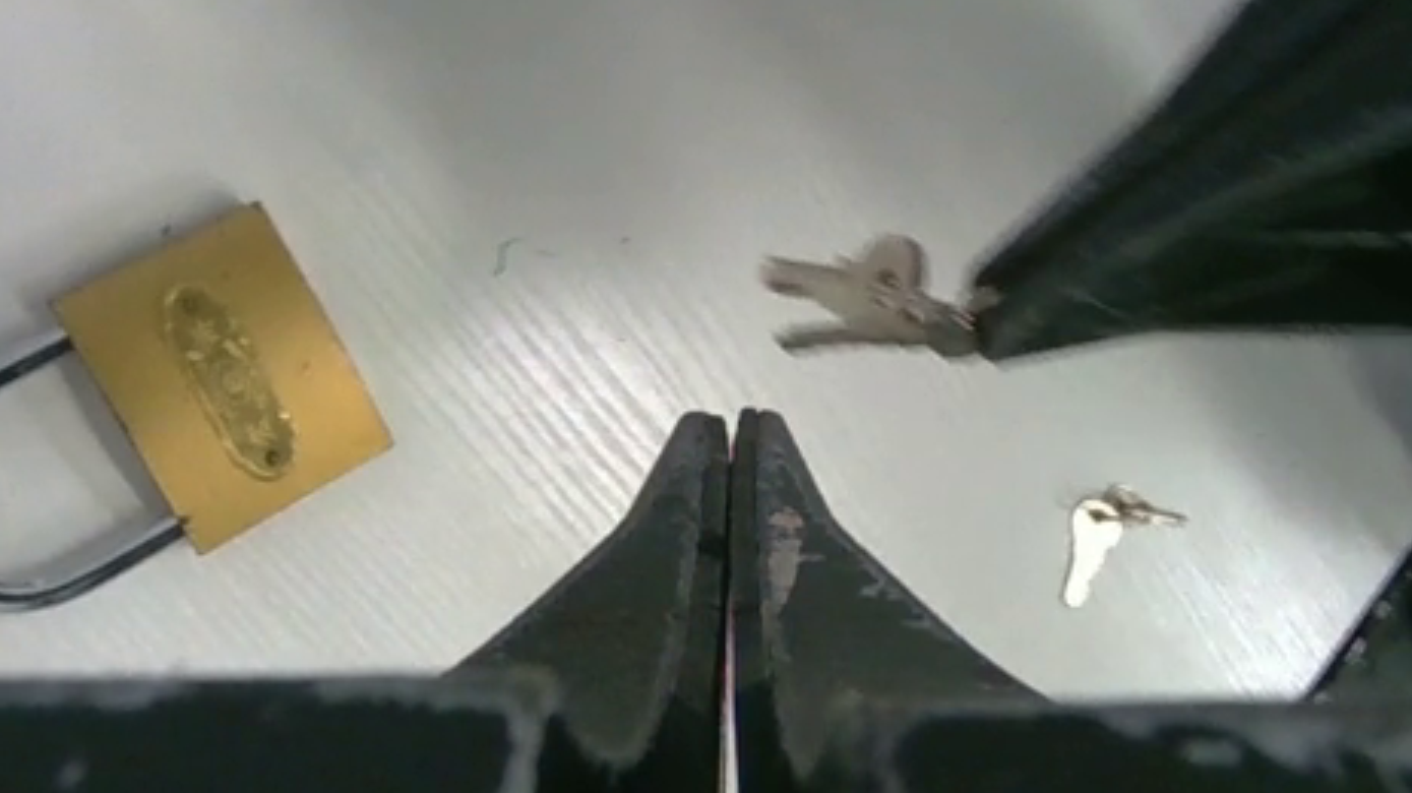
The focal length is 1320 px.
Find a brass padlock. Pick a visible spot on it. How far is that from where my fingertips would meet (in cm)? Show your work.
Where the fingertips would meet: at (732, 432), depth ≈ 14.9 cm
Brass padlock: at (202, 340), depth ≈ 29.5 cm
Ahead = object depth - fingertip depth = 29.5 - 14.9 = 14.6 cm
Right of the fingertips ≈ -12.1 cm
Down from the fingertips ≈ -0.2 cm
Total distance = √(ahead² + right² + down²) = √(14.6² + (-12.1)² + (-0.2)²) = 19.0 cm
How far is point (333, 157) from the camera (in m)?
0.324
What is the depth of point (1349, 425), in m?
0.484
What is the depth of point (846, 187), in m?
0.390
